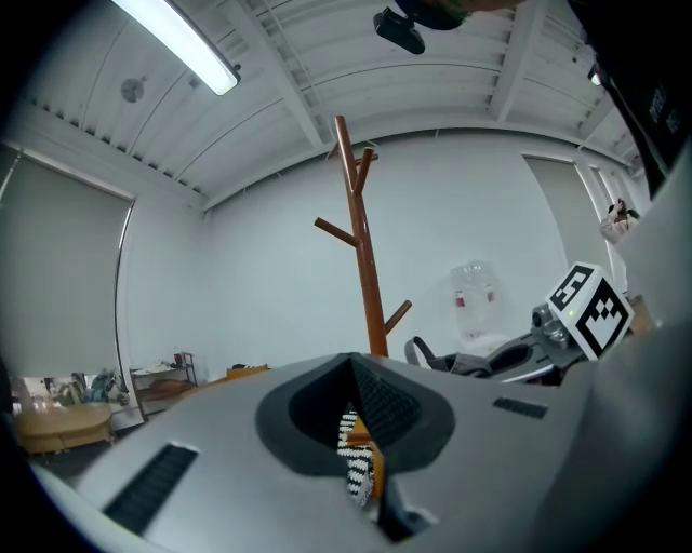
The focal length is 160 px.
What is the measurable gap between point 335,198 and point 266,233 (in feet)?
2.61

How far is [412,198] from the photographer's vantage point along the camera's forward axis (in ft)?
4.06

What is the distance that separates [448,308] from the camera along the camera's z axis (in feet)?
3.43

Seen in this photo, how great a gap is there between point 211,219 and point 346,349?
2.50 m

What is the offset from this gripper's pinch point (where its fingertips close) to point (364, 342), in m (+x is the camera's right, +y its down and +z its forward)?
(0.123, 0.458, 1.061)

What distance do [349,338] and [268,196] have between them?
1.73 metres

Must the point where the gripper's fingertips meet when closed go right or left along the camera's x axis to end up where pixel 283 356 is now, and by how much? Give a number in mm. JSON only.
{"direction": "left", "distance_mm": 572}

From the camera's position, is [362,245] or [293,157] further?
[293,157]

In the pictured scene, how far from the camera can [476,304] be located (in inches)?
32.57

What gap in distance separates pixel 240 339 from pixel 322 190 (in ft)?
5.67

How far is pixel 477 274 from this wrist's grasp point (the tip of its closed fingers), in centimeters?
107.3

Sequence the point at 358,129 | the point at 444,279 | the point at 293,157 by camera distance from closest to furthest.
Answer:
the point at 444,279, the point at 358,129, the point at 293,157

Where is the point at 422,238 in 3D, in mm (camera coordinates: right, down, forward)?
(574, -286, 1173)

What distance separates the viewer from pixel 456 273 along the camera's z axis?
943 millimetres

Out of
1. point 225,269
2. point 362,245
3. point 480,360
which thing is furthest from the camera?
point 225,269

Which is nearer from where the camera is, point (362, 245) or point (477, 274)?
point (362, 245)

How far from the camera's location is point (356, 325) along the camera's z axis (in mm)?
1207

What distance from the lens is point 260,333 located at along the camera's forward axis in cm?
139.9

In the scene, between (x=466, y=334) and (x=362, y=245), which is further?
(x=466, y=334)

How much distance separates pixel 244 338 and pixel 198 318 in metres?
0.96

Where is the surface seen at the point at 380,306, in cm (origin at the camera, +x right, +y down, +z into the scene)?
(5.8, 5.6, 28.6)

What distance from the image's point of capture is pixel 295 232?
1466mm

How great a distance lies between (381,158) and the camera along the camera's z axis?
4.497ft

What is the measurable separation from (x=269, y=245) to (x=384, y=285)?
3.811ft

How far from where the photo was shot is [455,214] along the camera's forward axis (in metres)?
1.13

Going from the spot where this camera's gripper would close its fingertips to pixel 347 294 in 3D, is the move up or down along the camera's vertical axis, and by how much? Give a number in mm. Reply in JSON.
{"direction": "down", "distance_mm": 96}

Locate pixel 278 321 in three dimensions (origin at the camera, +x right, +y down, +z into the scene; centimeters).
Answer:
(-62.0, 41.5, 137.0)
